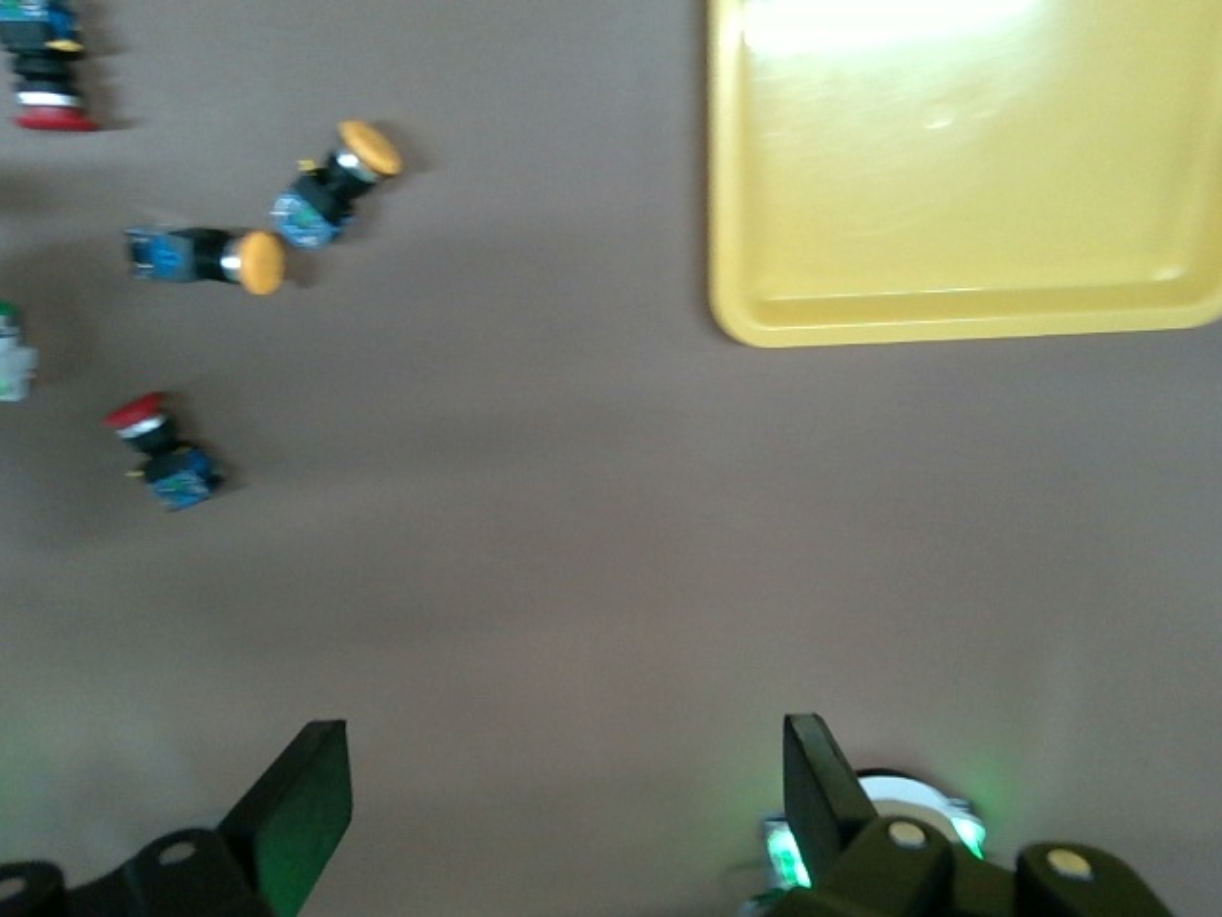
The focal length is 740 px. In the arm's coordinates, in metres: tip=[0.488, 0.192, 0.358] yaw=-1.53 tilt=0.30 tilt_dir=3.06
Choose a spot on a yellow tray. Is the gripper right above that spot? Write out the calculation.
Yellow tray: at (936, 170)
Where the gripper would land: (613, 334)
Gap right in the image ≈ 0.198 m
Gap up in the image ≈ 0.102 m
Image right, in the arm's axes = (cos(yaw), sin(yaw)) = (cos(-1.53), sin(-1.53)) = (0.041, -0.999)
Image up, in the arm's axes = (-sin(yaw), cos(yaw)) = (0.999, 0.041)
Move = gap right · image right + gap up · image up = 0.198 · (0.041, -0.999) + 0.102 · (0.999, 0.041) = (0.110, -0.194) m
Goal = tip + move = (0.488, 0.192) + (0.110, -0.194) = (0.598, -0.002) m
Distance to move = √(0.110² + (-0.194)²) = 0.223 m
Lined up (within 0.02 m)? 0.223 ≥ 0.02, so no
